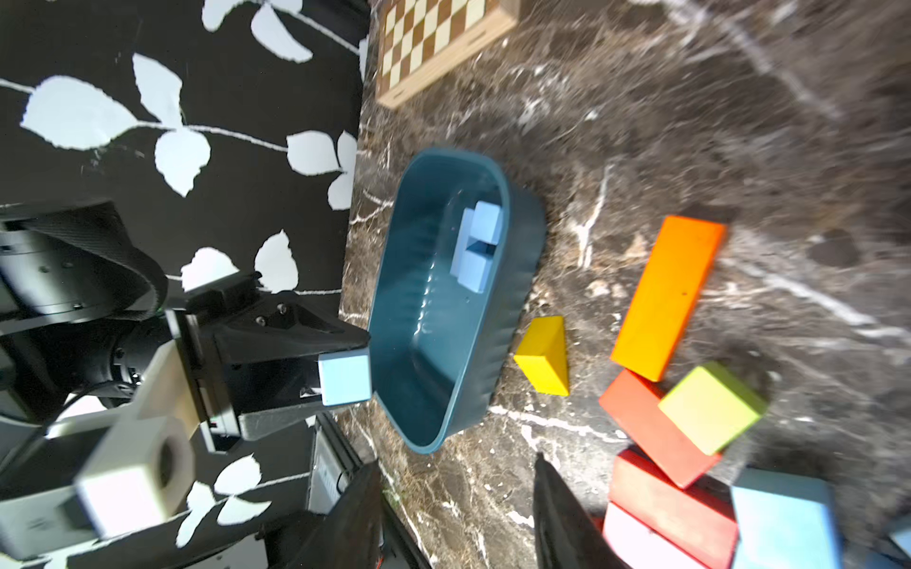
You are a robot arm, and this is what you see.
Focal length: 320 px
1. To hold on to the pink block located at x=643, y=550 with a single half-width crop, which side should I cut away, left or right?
left
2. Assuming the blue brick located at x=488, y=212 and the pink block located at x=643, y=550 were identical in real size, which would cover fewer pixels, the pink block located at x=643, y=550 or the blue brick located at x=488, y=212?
the blue brick
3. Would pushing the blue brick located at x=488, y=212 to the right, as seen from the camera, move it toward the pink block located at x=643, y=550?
yes
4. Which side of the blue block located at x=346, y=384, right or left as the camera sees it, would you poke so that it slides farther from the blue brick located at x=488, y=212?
right
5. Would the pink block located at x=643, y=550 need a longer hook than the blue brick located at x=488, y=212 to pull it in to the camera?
no
